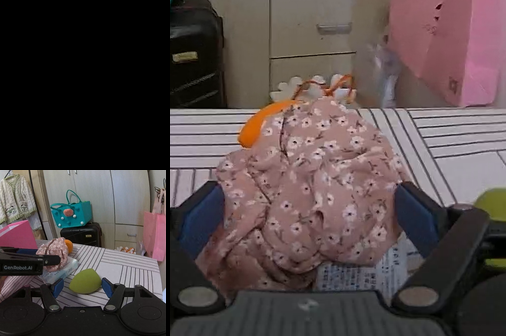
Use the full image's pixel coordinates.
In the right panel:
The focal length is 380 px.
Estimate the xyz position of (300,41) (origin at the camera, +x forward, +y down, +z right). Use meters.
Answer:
(0.976, -0.341, -0.100)

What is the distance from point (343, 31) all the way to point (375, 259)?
936mm

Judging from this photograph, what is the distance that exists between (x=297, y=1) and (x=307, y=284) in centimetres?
87.8

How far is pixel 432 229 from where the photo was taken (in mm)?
114

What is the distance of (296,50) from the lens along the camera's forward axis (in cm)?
99.2

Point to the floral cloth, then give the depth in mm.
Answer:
(306,192), 150 mm

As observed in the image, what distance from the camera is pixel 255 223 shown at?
0.495 feet

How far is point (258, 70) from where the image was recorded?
3.270 feet

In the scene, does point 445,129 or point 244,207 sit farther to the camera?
point 445,129

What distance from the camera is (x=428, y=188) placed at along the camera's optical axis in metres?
0.23

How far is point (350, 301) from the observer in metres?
0.06

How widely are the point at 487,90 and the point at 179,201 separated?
0.57 meters

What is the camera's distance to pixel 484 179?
0.25 meters

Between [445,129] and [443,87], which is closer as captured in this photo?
[445,129]

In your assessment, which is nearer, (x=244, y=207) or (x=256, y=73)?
(x=244, y=207)

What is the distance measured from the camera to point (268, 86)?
104.6 cm

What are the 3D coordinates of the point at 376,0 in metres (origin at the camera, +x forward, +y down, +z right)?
(0.957, -0.454, 0.112)

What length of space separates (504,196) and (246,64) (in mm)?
909
